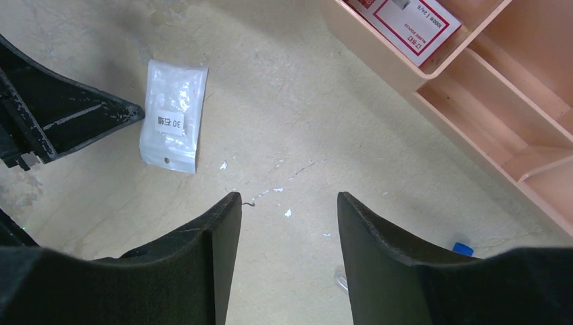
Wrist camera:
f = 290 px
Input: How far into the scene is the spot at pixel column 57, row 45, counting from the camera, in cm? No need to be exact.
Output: 29 centimetres.
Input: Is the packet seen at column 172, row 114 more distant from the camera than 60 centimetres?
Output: No.
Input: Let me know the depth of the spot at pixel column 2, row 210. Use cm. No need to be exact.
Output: 35 centimetres.
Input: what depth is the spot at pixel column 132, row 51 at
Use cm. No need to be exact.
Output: 27 centimetres.
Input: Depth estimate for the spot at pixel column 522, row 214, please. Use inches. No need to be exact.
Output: 8 inches.
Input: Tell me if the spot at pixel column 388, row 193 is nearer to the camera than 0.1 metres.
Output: No.
